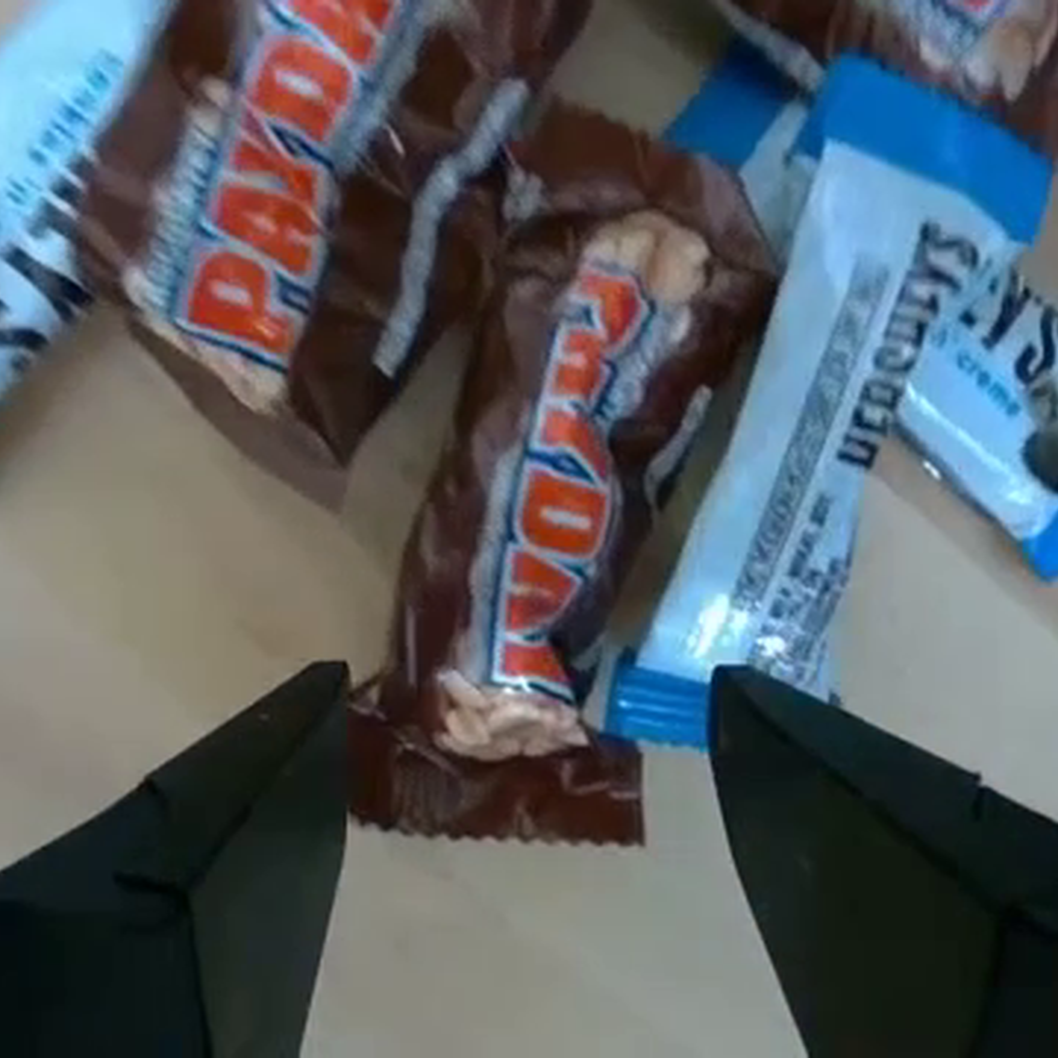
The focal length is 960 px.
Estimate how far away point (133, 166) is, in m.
0.105
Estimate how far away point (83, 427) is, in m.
0.130
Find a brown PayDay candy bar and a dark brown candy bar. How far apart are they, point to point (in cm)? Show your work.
Brown PayDay candy bar: at (627, 307), depth ≈ 12.0 cm
Dark brown candy bar: at (1038, 57), depth ≈ 11.8 cm
Difference in the image plane ≈ 6.0 cm
Depth difference = 12.0 − 11.8 = 0.2 cm
Straight-line distance = √(difference in the image plane² + depth difference²) = √(6.0² + 0.2²) = 6.0 cm
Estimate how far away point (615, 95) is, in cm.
13.6
